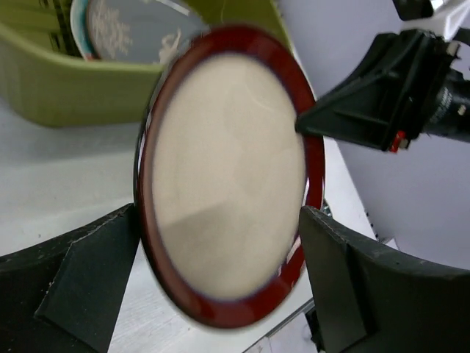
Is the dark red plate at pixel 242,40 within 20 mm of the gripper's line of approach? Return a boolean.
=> False
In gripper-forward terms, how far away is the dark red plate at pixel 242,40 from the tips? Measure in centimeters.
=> 10.8 cm.
